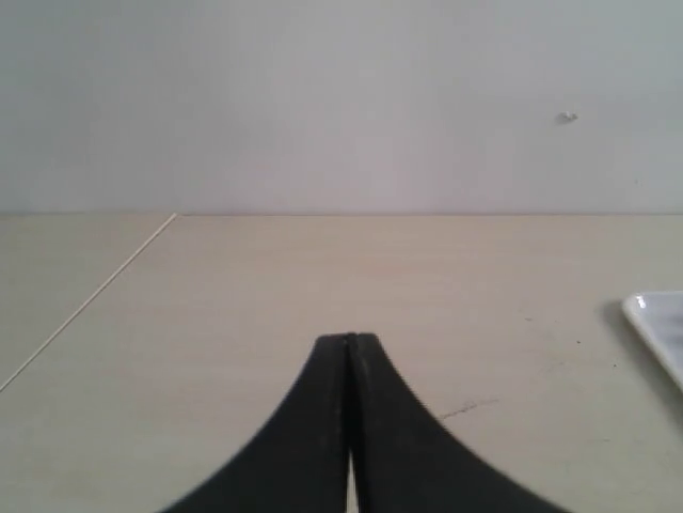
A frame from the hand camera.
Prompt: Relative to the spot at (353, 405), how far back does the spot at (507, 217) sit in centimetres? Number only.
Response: 58.1

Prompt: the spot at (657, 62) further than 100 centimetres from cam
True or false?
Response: false

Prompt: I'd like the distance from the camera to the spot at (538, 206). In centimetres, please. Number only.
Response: 67.5

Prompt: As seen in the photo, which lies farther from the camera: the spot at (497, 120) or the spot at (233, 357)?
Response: spot at (497, 120)

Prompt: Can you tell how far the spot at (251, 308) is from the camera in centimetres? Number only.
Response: 52.4

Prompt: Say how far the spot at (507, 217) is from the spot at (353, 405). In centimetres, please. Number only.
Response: 62.1

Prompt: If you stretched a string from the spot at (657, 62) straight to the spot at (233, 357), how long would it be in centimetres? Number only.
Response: 53.9

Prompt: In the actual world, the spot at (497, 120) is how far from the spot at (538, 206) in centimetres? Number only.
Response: 12.9

